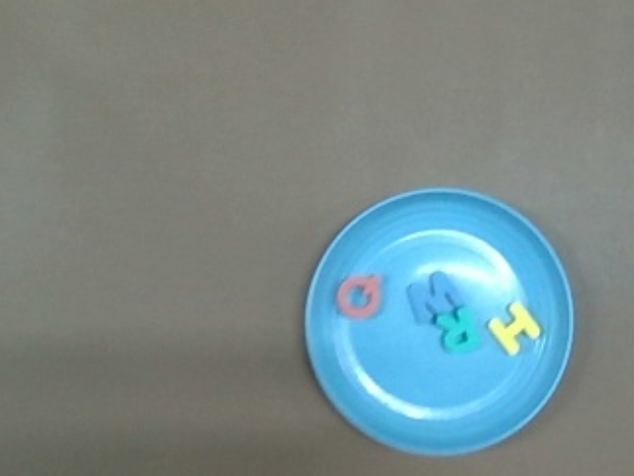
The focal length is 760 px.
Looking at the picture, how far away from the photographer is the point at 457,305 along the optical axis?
567mm

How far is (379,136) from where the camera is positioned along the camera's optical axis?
59.0 cm

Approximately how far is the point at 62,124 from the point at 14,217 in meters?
0.079

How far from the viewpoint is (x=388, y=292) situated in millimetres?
578

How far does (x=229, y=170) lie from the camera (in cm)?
60.2

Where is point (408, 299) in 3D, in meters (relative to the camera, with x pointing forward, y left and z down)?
(0.576, -0.070, 0.047)

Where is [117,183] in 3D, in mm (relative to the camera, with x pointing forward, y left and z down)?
(612, 150, -40)

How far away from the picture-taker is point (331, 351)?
57.2 cm

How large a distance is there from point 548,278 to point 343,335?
16.0 centimetres

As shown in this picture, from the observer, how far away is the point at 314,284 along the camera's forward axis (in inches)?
22.18

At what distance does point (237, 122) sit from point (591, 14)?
11.25 inches

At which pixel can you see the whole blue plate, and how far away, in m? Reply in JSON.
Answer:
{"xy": [440, 398], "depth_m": 0.568}

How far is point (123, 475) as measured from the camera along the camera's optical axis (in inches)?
23.63

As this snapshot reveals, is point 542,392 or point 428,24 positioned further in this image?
point 428,24

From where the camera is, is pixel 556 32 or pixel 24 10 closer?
pixel 556 32

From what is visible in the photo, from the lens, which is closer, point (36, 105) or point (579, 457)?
point (579, 457)

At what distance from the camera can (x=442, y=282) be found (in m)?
0.571

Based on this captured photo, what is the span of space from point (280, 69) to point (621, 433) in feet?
1.262
